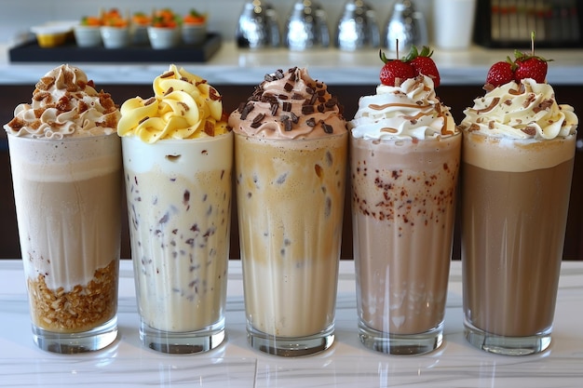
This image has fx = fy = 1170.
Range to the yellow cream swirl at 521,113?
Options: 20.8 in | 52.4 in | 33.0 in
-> 33.0 in
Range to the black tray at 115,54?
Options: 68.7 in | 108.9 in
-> 68.7 in
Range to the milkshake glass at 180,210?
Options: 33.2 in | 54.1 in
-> 33.2 in
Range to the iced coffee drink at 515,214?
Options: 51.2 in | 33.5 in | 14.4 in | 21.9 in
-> 33.5 in
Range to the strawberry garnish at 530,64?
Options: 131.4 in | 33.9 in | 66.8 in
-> 33.9 in
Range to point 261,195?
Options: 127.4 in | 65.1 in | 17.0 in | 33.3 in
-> 33.3 in
